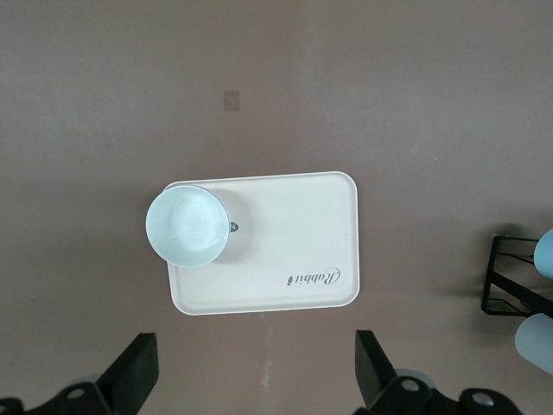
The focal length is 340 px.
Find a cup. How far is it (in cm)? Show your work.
Location: (187, 218)
Edge pixels: (146, 226), (230, 226)
Size in the image = 230 - 146 = 84 px
True size: about 12.0 cm
Depth = focal length * true size / size in the image = 340 * 12.0 / 84 = 48.6 cm
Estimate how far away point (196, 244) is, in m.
0.527
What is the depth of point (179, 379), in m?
0.579
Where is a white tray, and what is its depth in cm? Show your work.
Location: (290, 257)
Edge pixels: (258, 177), (267, 310)
Size in the image = sqrt((267 - 258)^2 + (310 - 177)^2) = 133 px
True size: about 22.0 cm
Depth = focal length * true size / size in the image = 340 * 22.0 / 133 = 56.2 cm
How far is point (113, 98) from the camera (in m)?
0.508
